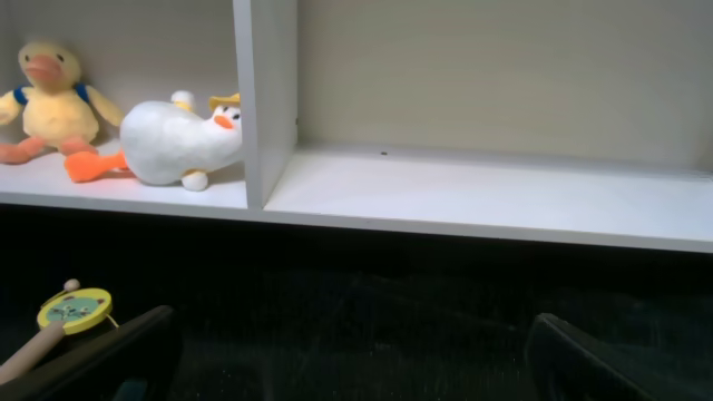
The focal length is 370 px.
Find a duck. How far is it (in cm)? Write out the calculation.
Pixel: (60, 124)
Edges: (61, 47), (61, 153)
Apparent size = 153 − 47 = 106 px
Real size ≈ 11.5 cm
Depth = focal length × real size ÷ apparent size = 370 × 11.5 ÷ 106 = 40.1 cm
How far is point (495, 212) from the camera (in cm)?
33.2
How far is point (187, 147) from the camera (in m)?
0.32
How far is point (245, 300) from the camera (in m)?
0.35
